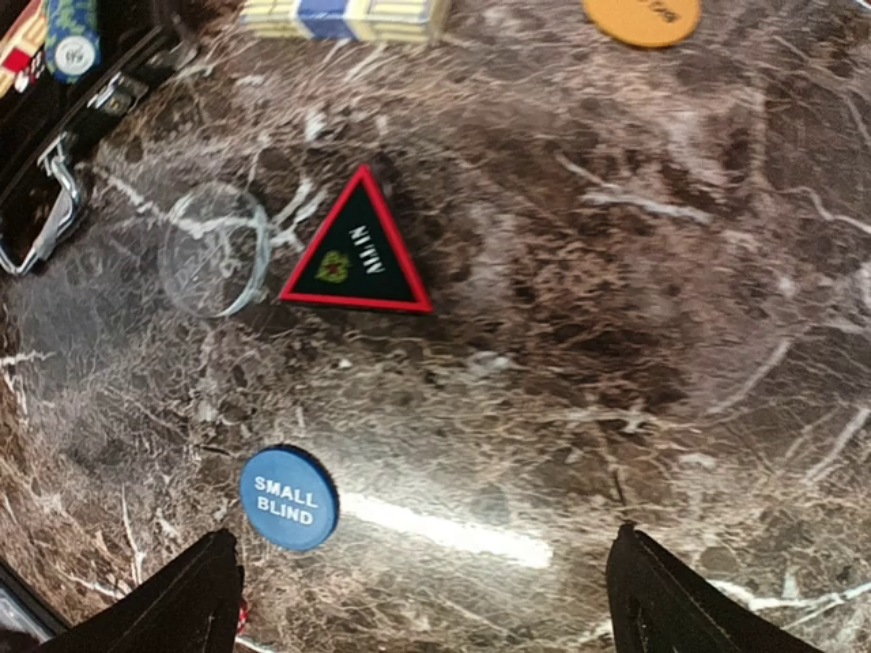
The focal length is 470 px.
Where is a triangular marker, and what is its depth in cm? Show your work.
Position in the image: (355, 265)
Edge pixels: (356, 306), (369, 168)
Apparent size = √((369 − 356)² + (306 − 168)²) = 139 px
True size ≈ 5.1 cm
Distance = focal length × true size / apparent size = 470 × 5.1 / 139 = 17.2 cm
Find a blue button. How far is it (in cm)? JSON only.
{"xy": [289, 493], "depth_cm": 18.6}
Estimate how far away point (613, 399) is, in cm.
15.5
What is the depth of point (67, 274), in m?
0.23
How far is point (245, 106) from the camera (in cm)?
18.9
